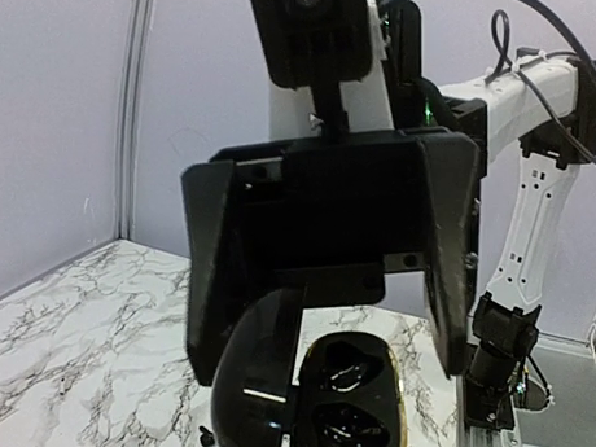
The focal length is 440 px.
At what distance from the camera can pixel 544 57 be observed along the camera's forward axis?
369mm

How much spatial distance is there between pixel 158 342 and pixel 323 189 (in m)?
0.496

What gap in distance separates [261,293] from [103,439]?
0.356 meters

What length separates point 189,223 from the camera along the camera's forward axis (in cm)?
13.5

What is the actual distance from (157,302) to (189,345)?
614 millimetres

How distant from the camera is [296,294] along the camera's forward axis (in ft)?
0.354

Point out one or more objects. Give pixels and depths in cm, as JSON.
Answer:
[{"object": "black charging case", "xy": [350, 426], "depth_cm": 8.0}]

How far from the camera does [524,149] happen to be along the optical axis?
17.33 inches

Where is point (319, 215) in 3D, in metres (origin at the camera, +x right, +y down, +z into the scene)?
(0.008, -0.003, 0.169)

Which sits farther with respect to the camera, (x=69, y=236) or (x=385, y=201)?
(x=69, y=236)

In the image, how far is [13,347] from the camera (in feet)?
1.633

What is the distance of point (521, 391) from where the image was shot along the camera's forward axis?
0.548 metres

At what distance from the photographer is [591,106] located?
362 mm

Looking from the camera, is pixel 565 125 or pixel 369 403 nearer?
pixel 369 403

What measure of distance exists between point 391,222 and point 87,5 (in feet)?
2.543

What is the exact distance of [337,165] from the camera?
15.7cm

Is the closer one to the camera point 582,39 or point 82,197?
point 582,39

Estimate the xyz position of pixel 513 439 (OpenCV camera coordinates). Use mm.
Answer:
(265, 270, 451)
